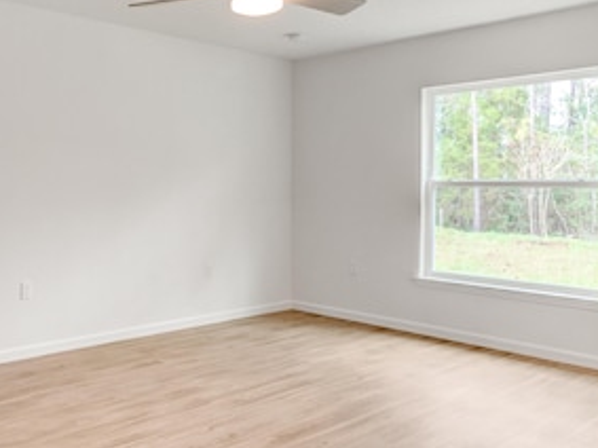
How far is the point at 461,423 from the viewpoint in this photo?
3.51 metres

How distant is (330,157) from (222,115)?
3.64ft

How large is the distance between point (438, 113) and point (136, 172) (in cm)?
255

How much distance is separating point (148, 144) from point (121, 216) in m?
0.64

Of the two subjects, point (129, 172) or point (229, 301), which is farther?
point (229, 301)

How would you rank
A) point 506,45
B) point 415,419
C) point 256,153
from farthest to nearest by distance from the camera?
point 256,153
point 506,45
point 415,419

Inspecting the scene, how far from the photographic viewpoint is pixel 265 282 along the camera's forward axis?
619 centimetres

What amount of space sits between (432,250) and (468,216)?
1.36 ft

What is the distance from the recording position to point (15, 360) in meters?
4.16

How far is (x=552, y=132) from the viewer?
499cm

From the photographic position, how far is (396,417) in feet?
11.6

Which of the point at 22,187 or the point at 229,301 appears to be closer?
the point at 22,187

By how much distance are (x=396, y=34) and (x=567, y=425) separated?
123 inches

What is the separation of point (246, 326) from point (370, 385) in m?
1.76

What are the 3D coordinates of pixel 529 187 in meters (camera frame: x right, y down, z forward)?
(1.65, -0.29, 5.10)

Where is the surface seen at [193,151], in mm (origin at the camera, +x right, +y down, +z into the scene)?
(-926, -633, 5406)

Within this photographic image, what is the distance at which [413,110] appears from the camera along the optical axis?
5.54 meters

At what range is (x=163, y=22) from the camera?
15.5 feet

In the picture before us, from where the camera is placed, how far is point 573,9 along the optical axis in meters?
4.72

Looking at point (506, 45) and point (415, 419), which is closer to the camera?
point (415, 419)

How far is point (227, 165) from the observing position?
573 centimetres

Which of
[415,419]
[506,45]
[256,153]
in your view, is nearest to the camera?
[415,419]

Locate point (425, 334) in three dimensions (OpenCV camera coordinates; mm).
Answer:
(985, 894, 5517)
